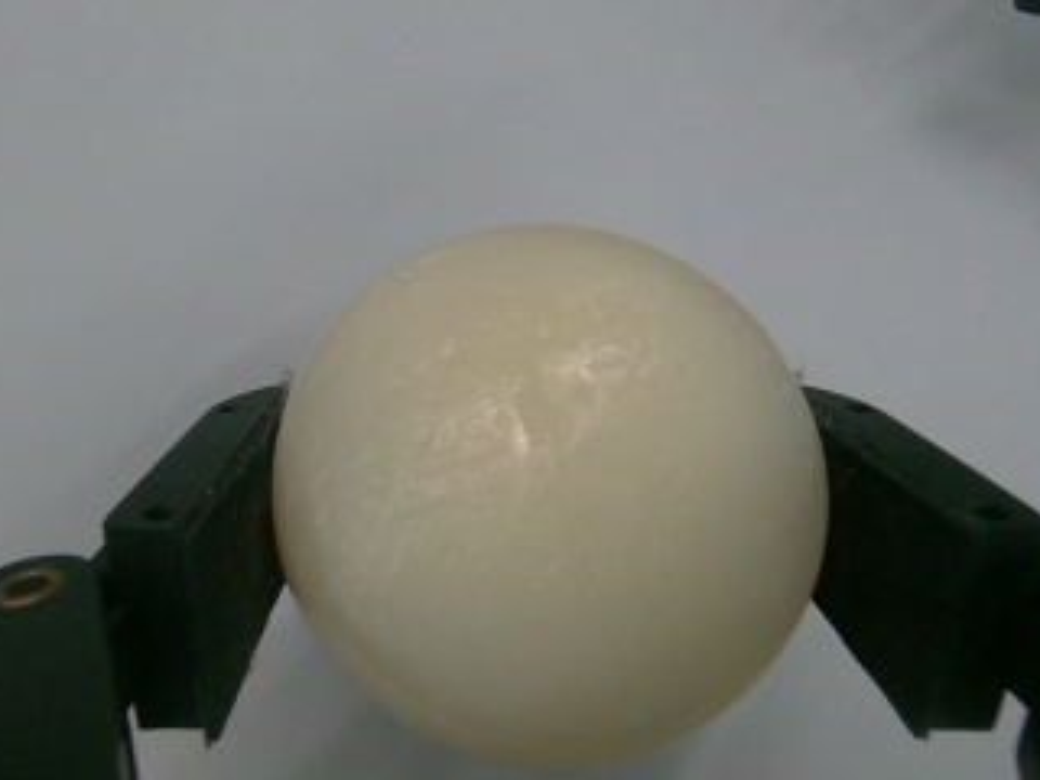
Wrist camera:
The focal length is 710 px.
Find the true width of the cream ball.
A) 9 cm B) 6 cm C) 4 cm D) 3 cm
B) 6 cm
distance from camera to the cream ball?
A) 4 cm B) 5 cm C) 7 cm D) 3 cm
C) 7 cm
